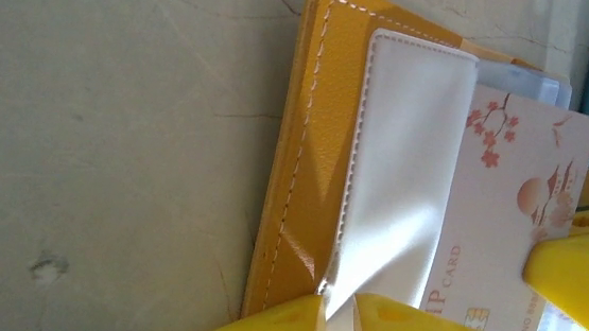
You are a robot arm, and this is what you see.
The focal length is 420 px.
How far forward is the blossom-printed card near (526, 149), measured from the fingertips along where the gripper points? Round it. 4 centimetres
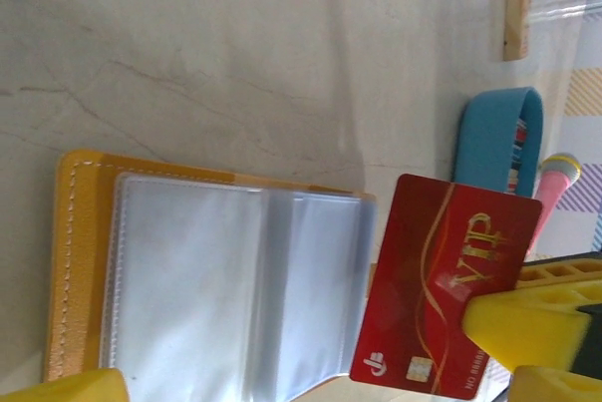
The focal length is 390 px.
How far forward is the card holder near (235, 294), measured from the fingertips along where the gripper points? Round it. 6 centimetres
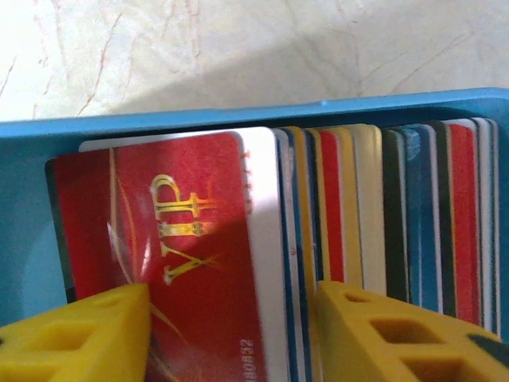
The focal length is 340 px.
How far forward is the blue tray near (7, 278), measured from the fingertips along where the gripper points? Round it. 1 centimetre
